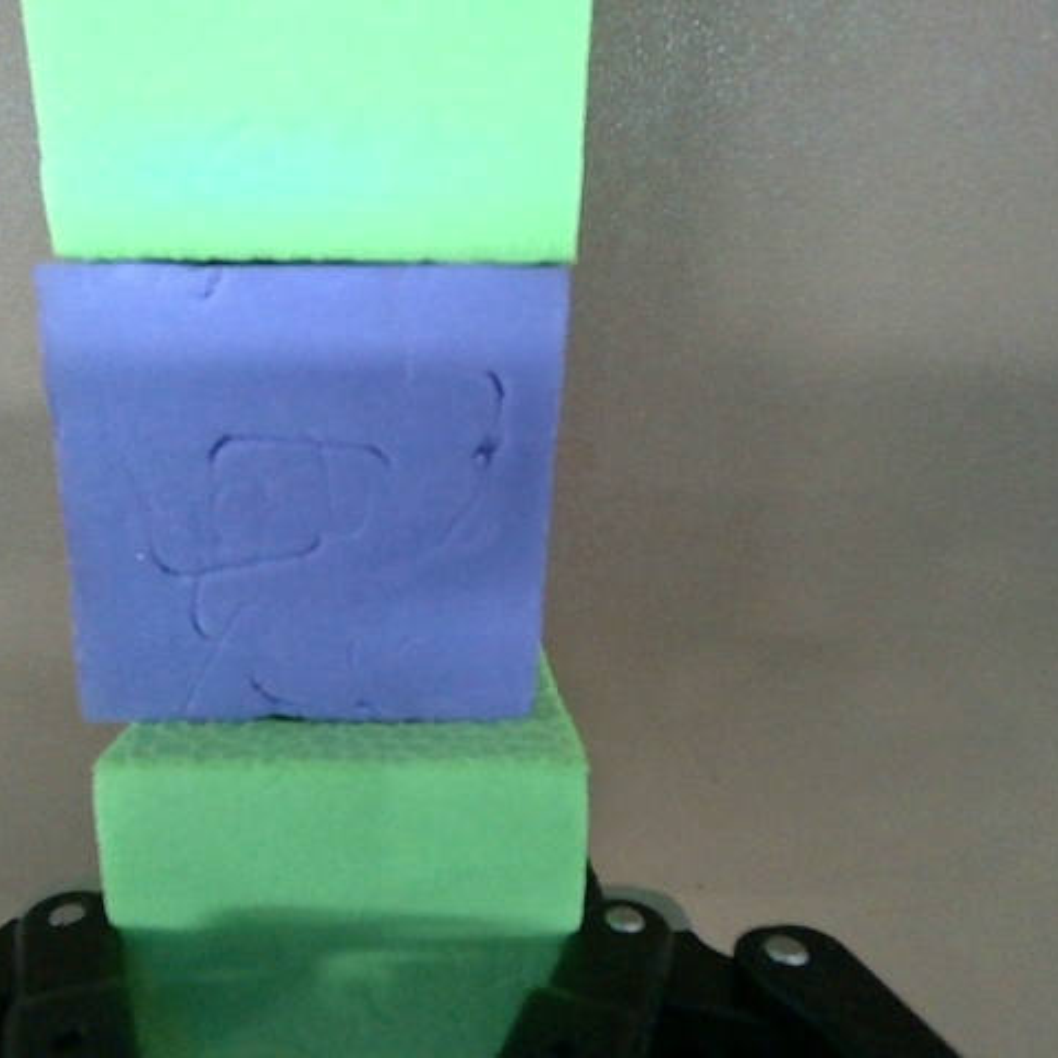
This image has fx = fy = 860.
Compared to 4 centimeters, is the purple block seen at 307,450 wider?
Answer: Yes.
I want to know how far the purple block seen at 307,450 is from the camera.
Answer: 10 centimeters.
